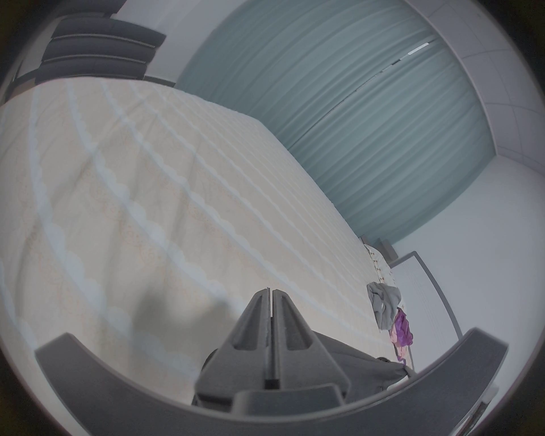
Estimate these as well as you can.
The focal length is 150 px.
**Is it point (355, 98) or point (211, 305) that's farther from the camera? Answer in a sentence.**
When point (355, 98) and point (211, 305) are compared by camera distance, the farther is point (355, 98).

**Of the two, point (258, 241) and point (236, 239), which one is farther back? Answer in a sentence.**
As for point (258, 241) and point (236, 239), the farther away is point (258, 241).

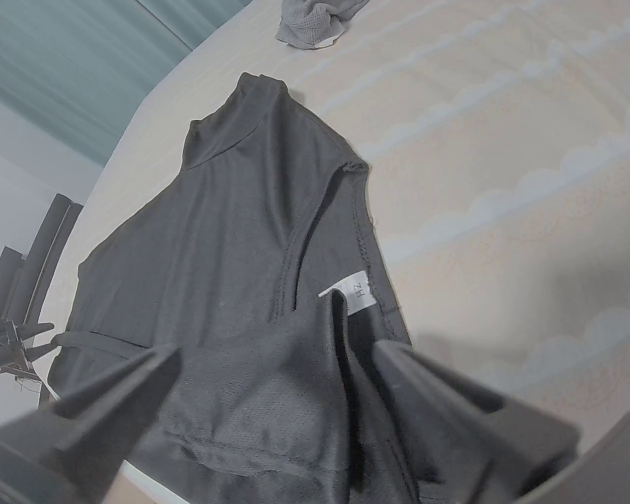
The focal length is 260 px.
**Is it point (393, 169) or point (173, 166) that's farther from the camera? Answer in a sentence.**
When point (393, 169) and point (173, 166) are compared by camera distance, the farther is point (173, 166).

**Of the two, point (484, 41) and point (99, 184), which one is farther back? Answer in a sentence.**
As for point (484, 41) and point (99, 184), the farther away is point (99, 184).

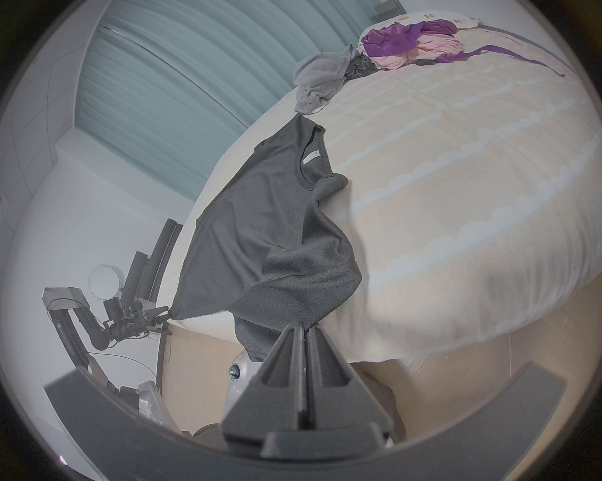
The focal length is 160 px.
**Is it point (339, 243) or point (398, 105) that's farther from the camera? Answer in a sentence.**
When point (339, 243) and point (398, 105) are compared by camera distance, the farther is point (398, 105).

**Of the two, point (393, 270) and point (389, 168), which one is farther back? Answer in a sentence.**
As for point (393, 270) and point (389, 168), the farther away is point (389, 168).

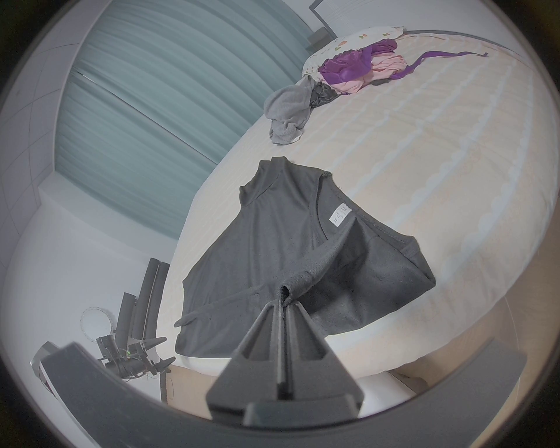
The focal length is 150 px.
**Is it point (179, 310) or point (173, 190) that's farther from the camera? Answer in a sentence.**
When point (179, 310) and point (173, 190) are compared by camera distance, the farther is point (173, 190).

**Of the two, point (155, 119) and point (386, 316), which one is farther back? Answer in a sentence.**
As for point (155, 119) and point (386, 316), the farther away is point (155, 119).

